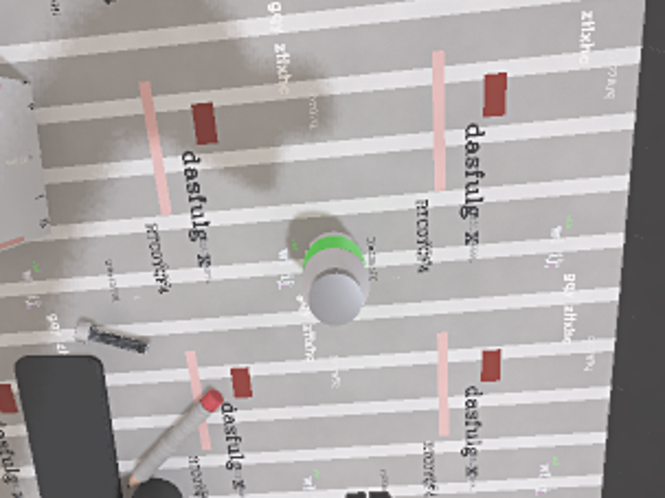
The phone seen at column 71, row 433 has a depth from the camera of 41.1cm.
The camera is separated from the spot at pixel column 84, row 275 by 39.5cm.
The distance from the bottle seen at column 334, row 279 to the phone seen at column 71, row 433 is 27.1cm.
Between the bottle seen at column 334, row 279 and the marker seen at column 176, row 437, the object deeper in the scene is the marker.
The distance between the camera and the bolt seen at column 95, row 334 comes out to 39.1cm.
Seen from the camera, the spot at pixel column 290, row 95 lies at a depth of 37.3cm.
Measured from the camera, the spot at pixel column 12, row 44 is 36.5cm away.
